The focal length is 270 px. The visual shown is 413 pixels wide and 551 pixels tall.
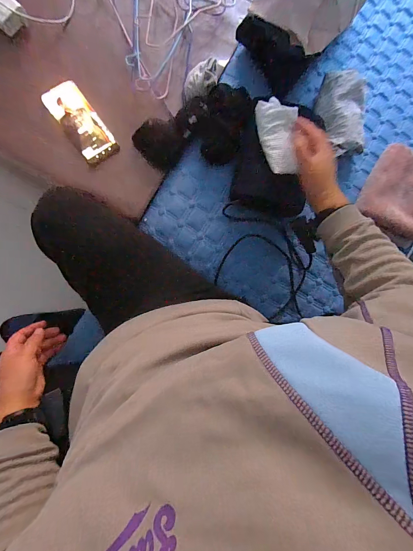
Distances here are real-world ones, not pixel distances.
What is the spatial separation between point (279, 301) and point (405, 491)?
48.0 cm

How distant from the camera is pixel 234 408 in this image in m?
0.186

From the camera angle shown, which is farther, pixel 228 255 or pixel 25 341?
pixel 228 255

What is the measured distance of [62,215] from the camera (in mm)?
514

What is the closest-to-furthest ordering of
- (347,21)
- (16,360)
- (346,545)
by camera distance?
(346,545) → (16,360) → (347,21)

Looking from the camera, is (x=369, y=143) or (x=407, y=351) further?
(x=369, y=143)

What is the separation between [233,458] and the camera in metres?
0.171

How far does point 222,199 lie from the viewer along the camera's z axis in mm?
579

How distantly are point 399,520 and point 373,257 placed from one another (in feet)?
1.105

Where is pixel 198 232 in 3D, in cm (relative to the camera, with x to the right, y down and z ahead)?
(-1.7, -9.1, 57.7)

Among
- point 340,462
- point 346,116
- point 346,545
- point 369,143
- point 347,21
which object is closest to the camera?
point 346,545

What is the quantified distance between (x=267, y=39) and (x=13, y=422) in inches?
31.36

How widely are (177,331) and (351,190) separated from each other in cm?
52.9

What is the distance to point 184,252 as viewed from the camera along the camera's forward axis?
22.60 inches

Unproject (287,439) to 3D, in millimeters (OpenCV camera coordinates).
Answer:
(47, 96, 160)

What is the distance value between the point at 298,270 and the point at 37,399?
0.552 meters

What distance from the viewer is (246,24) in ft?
1.841

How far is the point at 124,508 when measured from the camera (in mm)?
188

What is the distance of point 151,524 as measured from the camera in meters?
0.172

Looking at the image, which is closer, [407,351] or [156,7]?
[407,351]

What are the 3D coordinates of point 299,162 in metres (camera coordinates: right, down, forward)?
(0.162, -0.196, 0.476)

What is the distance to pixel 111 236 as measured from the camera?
55.8cm
